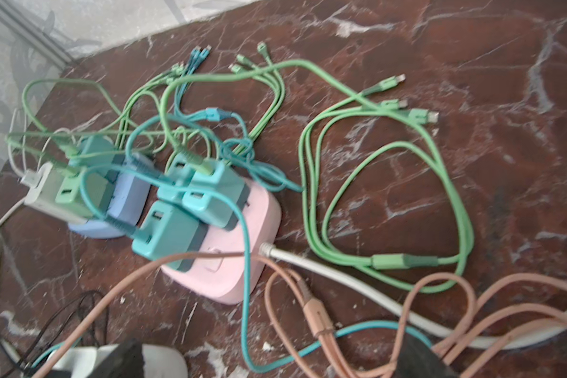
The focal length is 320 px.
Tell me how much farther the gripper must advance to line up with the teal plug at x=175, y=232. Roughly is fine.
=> 6 inches.
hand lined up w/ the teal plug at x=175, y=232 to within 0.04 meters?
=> No.
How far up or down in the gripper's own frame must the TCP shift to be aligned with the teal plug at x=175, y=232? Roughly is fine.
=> Down: 3 inches.
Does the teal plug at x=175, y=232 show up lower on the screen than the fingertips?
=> No.
